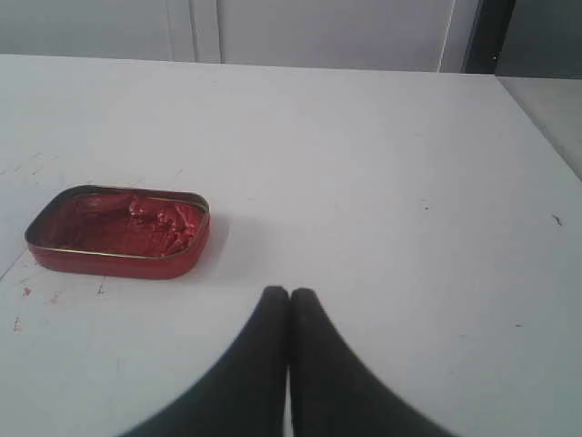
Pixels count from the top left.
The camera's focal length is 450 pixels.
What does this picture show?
A dark pointed gripper tip reaches over a mostly bare white surface, with a shallow red open container with crumpled red material inside on the left.
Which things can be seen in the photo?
A shallow red container with dark edges, a white surface with a few reddish marks, and a dark pointed gripper tip.
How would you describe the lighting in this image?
Bright and fairly even
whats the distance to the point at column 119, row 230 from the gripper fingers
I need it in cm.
27.4
